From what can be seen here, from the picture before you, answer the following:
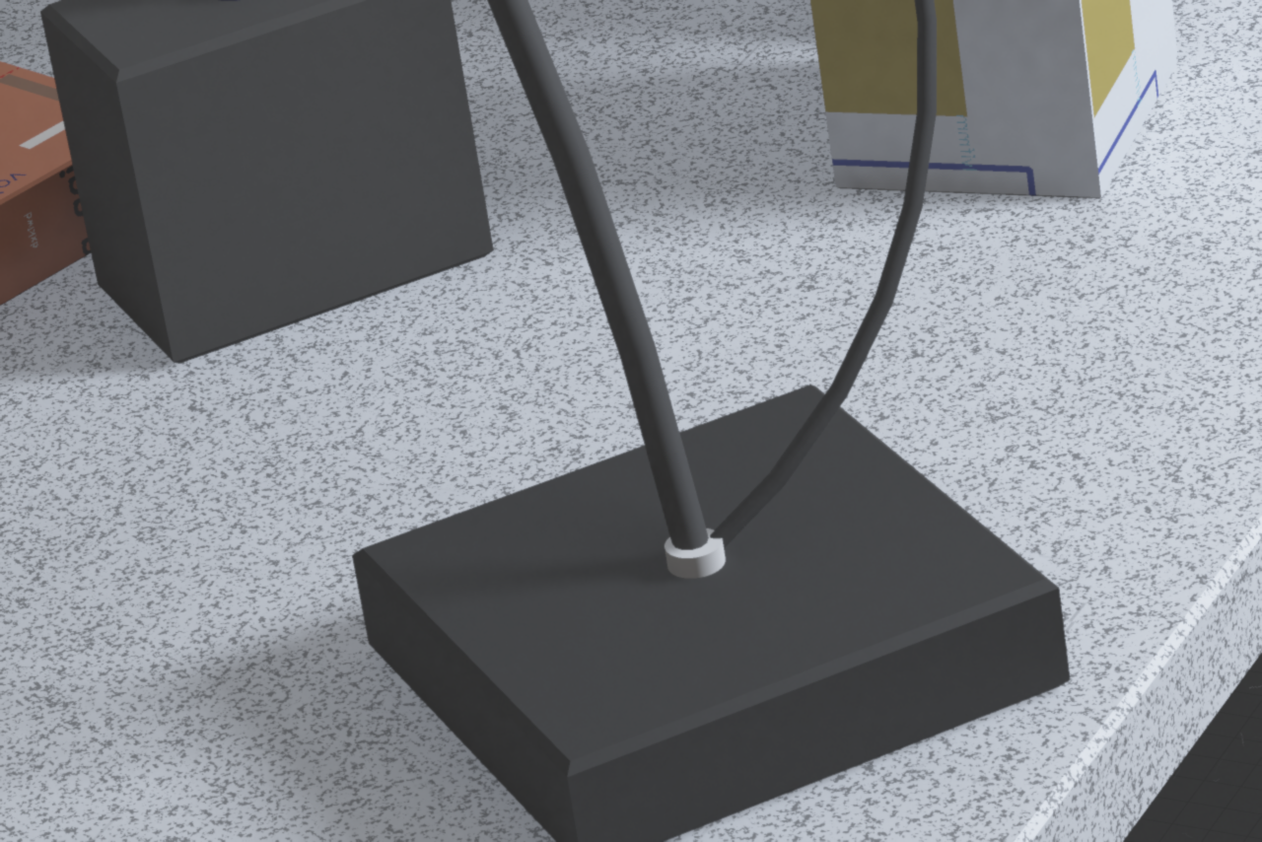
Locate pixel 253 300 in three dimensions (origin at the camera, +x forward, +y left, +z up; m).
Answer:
(1.354, 0.091, 0.029)

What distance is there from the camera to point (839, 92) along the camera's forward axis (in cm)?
137.1

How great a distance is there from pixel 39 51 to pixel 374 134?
20.0 cm

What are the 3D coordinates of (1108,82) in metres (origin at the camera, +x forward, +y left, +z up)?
(1.361, -0.115, 0.082)

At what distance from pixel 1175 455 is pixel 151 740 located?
236 millimetres

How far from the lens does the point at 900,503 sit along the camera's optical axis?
1.196m

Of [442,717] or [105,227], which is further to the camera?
[105,227]

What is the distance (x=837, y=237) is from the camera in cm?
136.4

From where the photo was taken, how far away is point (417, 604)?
118.8 centimetres

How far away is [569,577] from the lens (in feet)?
3.900

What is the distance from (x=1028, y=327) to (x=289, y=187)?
0.181 metres

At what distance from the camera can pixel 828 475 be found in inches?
47.67

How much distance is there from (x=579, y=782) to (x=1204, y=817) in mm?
1267

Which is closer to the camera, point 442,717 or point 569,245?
point 442,717

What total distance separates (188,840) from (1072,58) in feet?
1.033

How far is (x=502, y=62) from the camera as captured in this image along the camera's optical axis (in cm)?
147.5

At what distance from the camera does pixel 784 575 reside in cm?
117.7

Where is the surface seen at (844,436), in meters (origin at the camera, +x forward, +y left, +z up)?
(1.225, -0.046, -0.003)

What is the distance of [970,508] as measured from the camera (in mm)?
1243

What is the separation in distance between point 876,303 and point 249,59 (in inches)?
8.32

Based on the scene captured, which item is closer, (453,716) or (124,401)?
(453,716)
